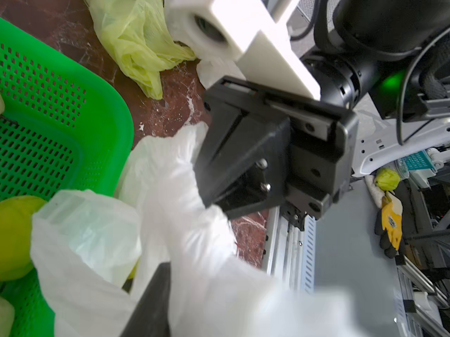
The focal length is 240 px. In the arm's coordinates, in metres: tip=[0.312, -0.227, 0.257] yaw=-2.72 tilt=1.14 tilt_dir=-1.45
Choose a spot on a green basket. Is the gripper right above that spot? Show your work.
Green basket: pixel (61, 144)
Where the gripper would land: (86, 294)
Offset right in the image: about -0.073 m
Offset up in the image: about 0.161 m
Image right, in the arm's axes = (cos(yaw), sin(yaw)) = (cos(-2.72), sin(-2.72)) = (-0.912, -0.409)
Image up, in the arm's axes = (-sin(yaw), cos(yaw)) = (0.409, -0.912)
Move = offset right * image right + offset up * image up = -0.073 * (-0.912, -0.409) + 0.161 * (0.409, -0.912) = (0.132, -0.117) m
New position = tip + move = (0.312, -0.227) + (0.132, -0.117) = (0.444, -0.344) m
Distance to move = sqrt(0.132^2 + (-0.117)^2) = 0.176 m
Lined up (within 0.02 m)? 0.176 >= 0.02, so no
